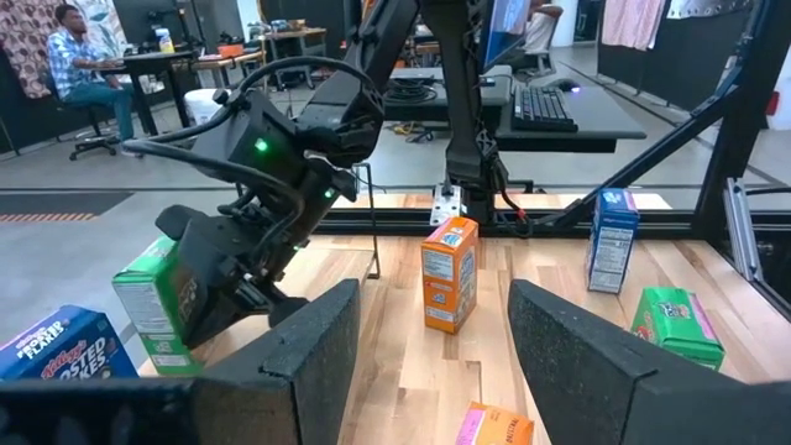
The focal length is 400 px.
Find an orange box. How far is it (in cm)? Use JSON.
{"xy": [449, 246], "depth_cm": 43.7}
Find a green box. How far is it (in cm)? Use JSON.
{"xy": [671, 323], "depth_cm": 31.2}
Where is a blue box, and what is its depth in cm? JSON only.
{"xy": [69, 347], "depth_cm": 28.1}
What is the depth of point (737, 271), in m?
0.562
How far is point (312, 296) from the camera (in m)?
0.506
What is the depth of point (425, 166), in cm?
335.4
